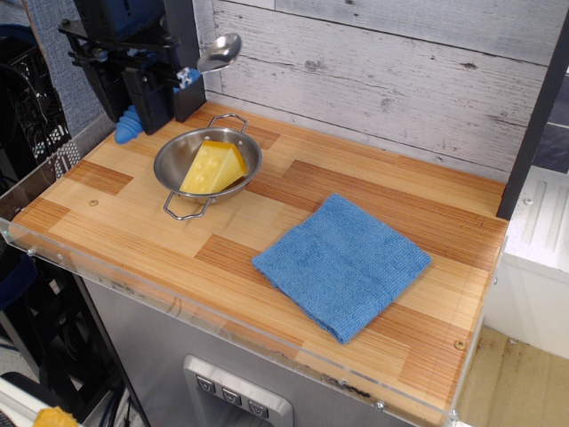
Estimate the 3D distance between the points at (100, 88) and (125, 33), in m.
0.05
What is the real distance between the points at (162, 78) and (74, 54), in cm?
8.0
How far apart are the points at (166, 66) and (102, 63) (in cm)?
5.0
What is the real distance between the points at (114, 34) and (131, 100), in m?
0.07
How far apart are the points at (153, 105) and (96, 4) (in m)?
0.07
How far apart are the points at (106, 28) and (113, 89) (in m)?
0.05
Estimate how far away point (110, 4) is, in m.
0.31
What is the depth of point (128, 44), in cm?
32.2
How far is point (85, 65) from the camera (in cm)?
35.0
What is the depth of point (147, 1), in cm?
33.3
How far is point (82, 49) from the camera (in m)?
0.37
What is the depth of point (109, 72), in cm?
35.8
